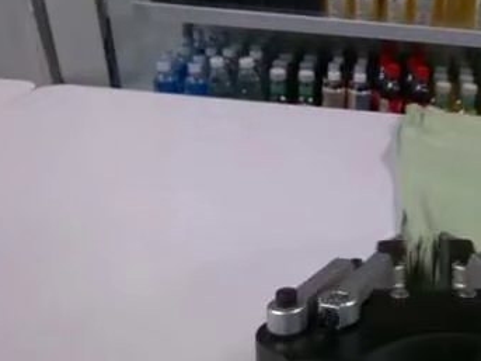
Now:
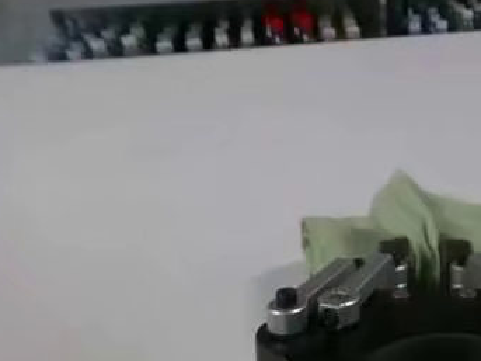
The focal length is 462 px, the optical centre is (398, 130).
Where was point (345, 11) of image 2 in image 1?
[463, 66]
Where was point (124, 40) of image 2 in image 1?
[242, 61]
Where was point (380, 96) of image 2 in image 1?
out of view
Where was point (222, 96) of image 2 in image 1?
[344, 172]
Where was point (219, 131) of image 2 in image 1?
[337, 226]
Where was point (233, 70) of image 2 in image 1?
[359, 138]
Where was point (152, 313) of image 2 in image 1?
out of view
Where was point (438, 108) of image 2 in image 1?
out of view
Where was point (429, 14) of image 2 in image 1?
out of view
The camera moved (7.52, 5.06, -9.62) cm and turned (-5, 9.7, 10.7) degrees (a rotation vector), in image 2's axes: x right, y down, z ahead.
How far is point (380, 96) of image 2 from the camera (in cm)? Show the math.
In image 1: out of view, so can't triangulate
Estimated depth: about 46.9 cm
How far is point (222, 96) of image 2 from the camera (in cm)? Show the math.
In image 1: (344, 172)
Lens distortion: small
Without the rotation = (344, 172) rotated by (5, -9.7, -10.7) degrees = (269, 149)
Disparity in y = 149 - 96 = 53 px
Pixels from centre = 149 - 130 = 19 px
Depth = (focal length * move down - pixels from centre * move ahead) / disparity = (462 * 5.06 - 19 * (-9.62)) / 53 = (2337.72 - (-182.78)) / 53 = 2520.5 / 53 = 47.6 cm
